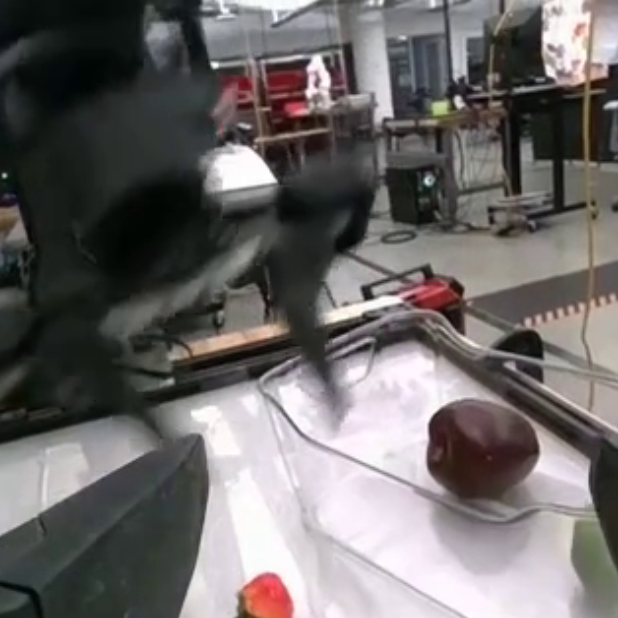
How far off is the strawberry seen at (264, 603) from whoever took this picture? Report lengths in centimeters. 34.9 cm
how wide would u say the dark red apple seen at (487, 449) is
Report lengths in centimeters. 7.1 cm
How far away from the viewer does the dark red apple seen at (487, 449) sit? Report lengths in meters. 0.409 m
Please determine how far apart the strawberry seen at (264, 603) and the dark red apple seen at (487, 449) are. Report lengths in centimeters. 16.6 cm
